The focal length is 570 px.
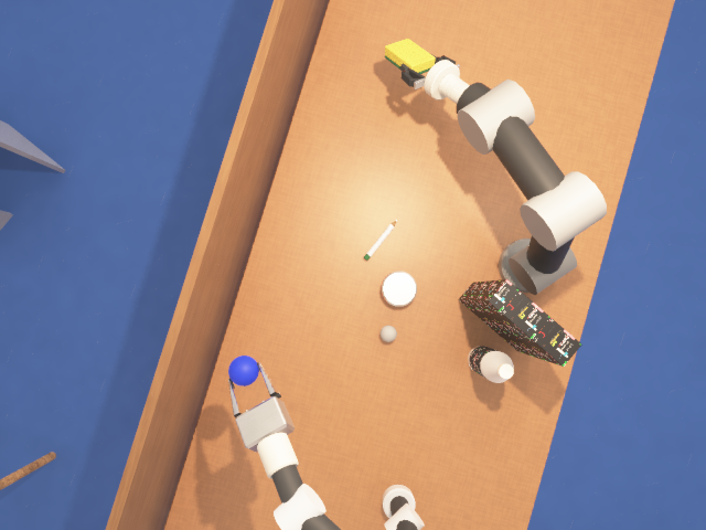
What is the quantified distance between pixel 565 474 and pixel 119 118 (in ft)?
6.719

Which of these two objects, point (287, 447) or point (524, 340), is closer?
point (287, 447)

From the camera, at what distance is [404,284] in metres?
1.352

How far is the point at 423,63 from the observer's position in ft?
3.935

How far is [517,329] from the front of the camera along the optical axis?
111.6cm

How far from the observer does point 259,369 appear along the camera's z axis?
3.486 ft

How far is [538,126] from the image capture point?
1.411 metres

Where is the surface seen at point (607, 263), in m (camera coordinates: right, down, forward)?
(0.923, -0.006, 2.071)

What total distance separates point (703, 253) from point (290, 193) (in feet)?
5.213

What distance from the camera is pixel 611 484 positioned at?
2.032 m

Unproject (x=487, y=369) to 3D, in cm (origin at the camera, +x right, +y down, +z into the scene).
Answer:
(28.7, 22.3, 122.0)

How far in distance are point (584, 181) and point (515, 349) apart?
0.533 meters

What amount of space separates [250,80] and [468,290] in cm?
68.0

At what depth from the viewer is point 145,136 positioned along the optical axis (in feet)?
6.784

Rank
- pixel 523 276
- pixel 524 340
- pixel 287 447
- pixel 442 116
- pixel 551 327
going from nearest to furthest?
1. pixel 287 447
2. pixel 551 327
3. pixel 524 340
4. pixel 523 276
5. pixel 442 116

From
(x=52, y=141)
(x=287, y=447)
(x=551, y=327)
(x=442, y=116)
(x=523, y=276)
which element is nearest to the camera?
(x=287, y=447)

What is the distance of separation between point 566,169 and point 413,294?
19.42 inches

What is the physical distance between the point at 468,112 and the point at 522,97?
0.101 m

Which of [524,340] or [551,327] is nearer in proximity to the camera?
[551,327]

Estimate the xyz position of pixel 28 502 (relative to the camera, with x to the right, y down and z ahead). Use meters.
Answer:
(-1.138, 0.833, 1.998)

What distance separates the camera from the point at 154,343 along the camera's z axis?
2.032 meters

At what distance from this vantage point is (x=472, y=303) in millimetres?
1258

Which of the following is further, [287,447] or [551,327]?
[551,327]
